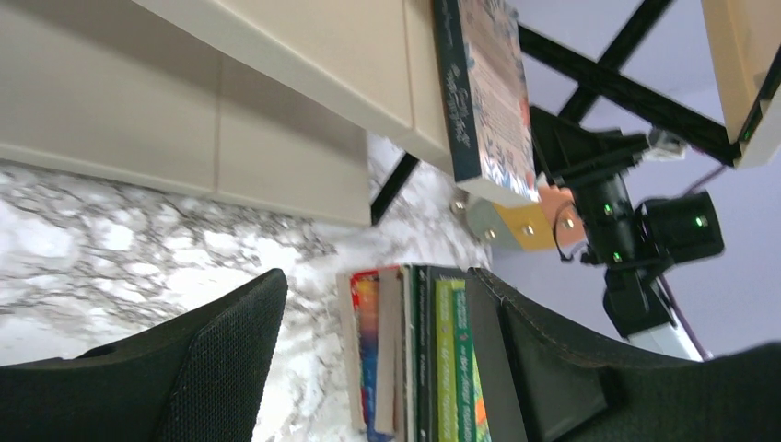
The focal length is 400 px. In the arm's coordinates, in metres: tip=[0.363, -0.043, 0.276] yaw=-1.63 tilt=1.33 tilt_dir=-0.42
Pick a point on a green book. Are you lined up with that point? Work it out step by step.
Green book: at (446, 345)
Where the gripper would land if lowered vertically: (88, 305)
Error right in the image ≈ 0.300 m
Error up in the image ≈ -0.033 m
Image right, in the arm's axes = (cos(yaw), sin(yaw)) = (cos(-1.63), sin(-1.63)) = (-0.059, -0.998)
Image up, in the arm's axes = (-sin(yaw), cos(yaw)) = (0.998, -0.059)
Move = error right × image right + error up × image up = 0.300 × (-0.059, -0.998) + (-0.033) × (0.998, -0.059) = (-0.051, -0.297) m
Goal = tip + move = (0.363, -0.043) + (-0.051, -0.297) = (0.312, -0.340) m
Distance to move = √((-0.051)² + (-0.297)²) = 0.301 m
Lined up (within 0.02 m)? 0.301 ≥ 0.02, so no
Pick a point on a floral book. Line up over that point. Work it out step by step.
Floral book: at (478, 48)
Where the gripper would land if lowered vertically: (88, 305)
Error right in the image ≈ 0.135 m
Error up in the image ≈ 0.193 m
Image right, in the arm's axes = (cos(yaw), sin(yaw)) = (cos(-1.63), sin(-1.63)) = (-0.059, -0.998)
Image up, in the arm's axes = (-sin(yaw), cos(yaw)) = (0.998, -0.059)
Move = error right × image right + error up × image up = 0.135 × (-0.059, -0.998) + 0.193 × (0.998, -0.059) = (0.185, -0.146) m
Goal = tip + move = (0.363, -0.043) + (0.185, -0.146) = (0.548, -0.189) m
Distance to move = √(0.185² + (-0.146)²) = 0.236 m
Already lined up (within 0.02 m)? 0.236 ≥ 0.02, so no
